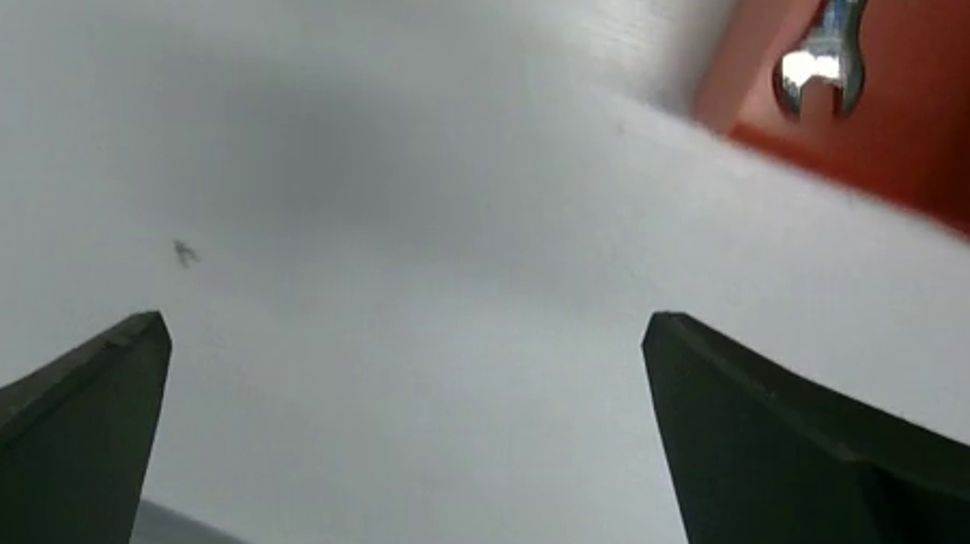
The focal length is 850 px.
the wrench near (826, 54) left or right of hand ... right
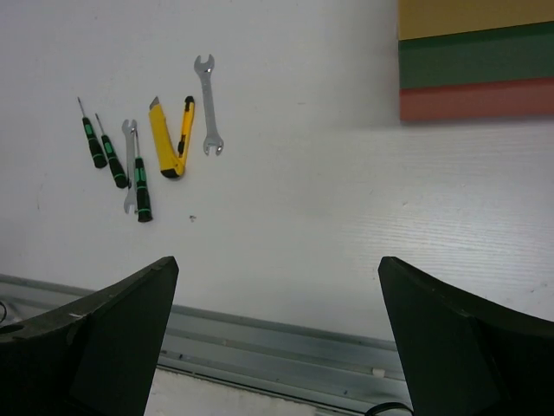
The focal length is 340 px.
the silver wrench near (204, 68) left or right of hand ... left
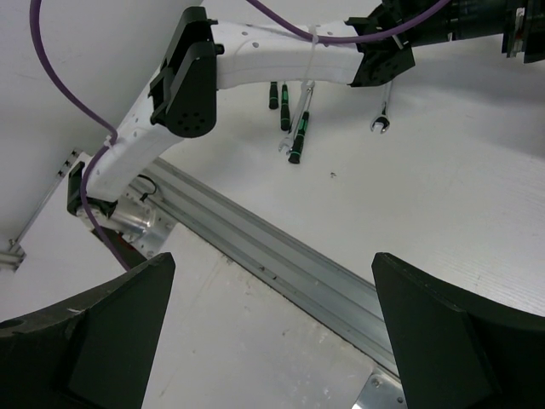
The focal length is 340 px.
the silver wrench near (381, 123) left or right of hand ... right
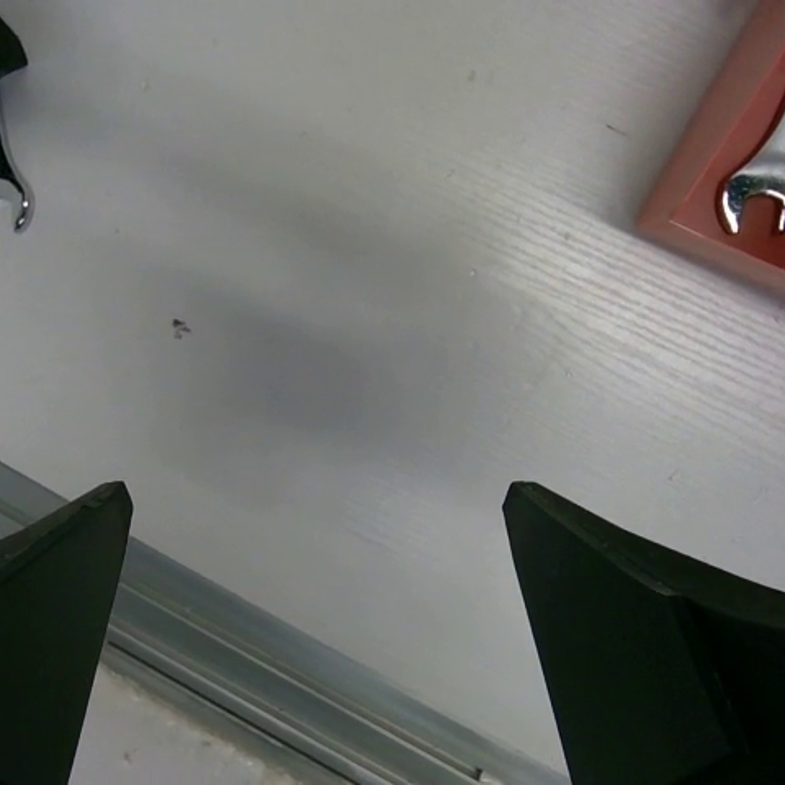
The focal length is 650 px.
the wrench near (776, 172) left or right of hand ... right
